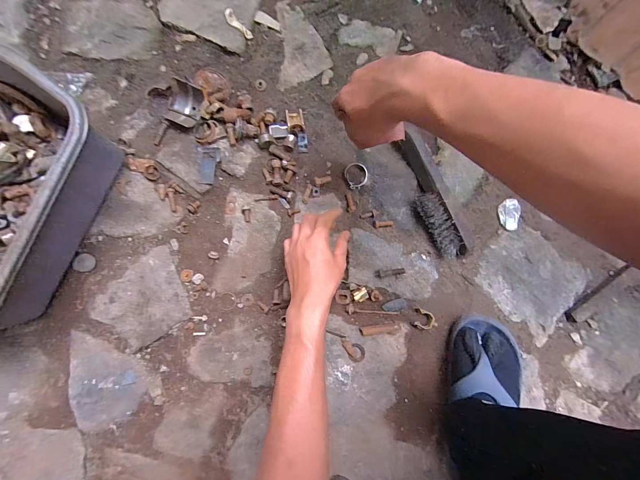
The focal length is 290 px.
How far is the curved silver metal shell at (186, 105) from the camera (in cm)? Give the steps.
Endpoints: (190, 82), (180, 125)
Real size ≈ 7.2 cm
Size in pixels = √((190 - 180)² + (125 - 82)²) = 44 px
Distance = focal length · real size / size in pixels = 290 · 7.2 / 44 = 47.5 cm
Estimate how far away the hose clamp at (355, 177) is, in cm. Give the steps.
Endpoints: (356, 162), (356, 189)
Real size ≈ 4.5 cm
Size in pixels = 189 - 162 = 27 px
Distance = focal length · real size / size in pixels = 290 · 4.5 / 27 = 48.3 cm
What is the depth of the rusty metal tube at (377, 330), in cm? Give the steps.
Endpoints: (359, 331), (399, 327)
Real size ≈ 6.3 cm
Size in pixels = √((399 - 359)² + (331 - 327)²) = 40 px
Distance = focal length · real size / size in pixels = 290 · 6.3 / 40 = 45.7 cm
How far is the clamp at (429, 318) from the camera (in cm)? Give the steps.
Endpoints: (410, 323), (437, 323)
Real size ≈ 4.3 cm
Size in pixels = 437 - 410 = 27 px
Distance = focal length · real size / size in pixels = 290 · 4.3 / 27 = 46.2 cm
